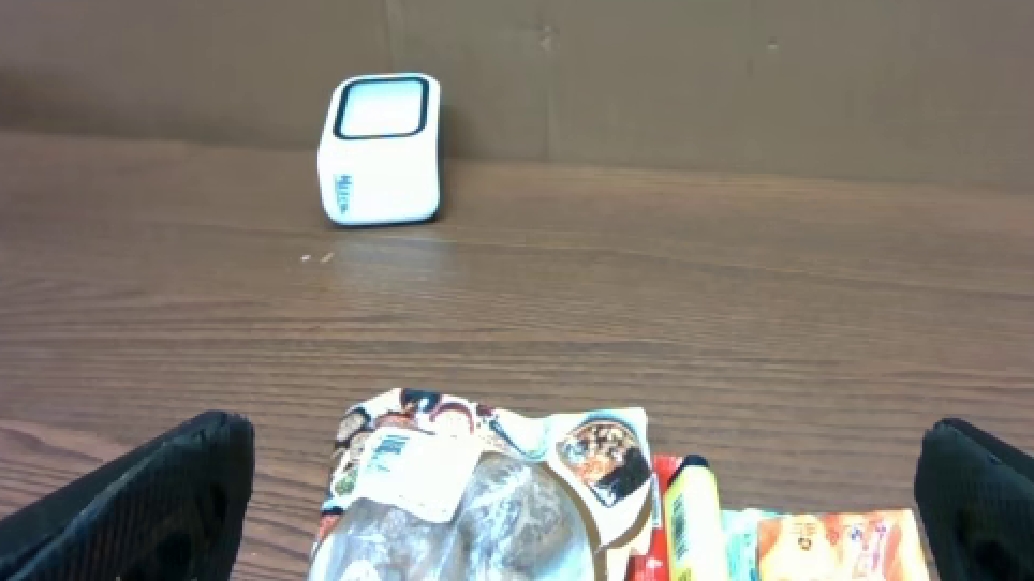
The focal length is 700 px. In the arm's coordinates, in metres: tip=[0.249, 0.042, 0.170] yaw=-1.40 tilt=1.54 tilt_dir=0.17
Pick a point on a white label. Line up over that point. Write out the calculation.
White label: at (415, 464)
Where the gripper would land: below the image
Offset right in the image ≈ -0.074 m
Offset up in the image ≈ 0.137 m
Image right, in the arm's axes = (cos(yaw), sin(yaw)) = (cos(-1.40), sin(-1.40)) = (0.170, -0.985)
Image up, in the arm's axes = (-sin(yaw), cos(yaw)) = (0.985, 0.170)
Move = offset right × image right + offset up × image up = -0.074 × (0.170, -0.985) + 0.137 × (0.985, 0.170) = (0.122, 0.096) m
New position = tip + move = (0.249, 0.042) + (0.122, 0.096) = (0.371, 0.138) m
Distance to move = √(0.122² + 0.096²) = 0.155 m
Already lined up (within 0.02 m)? 0.155 ≥ 0.02, so no
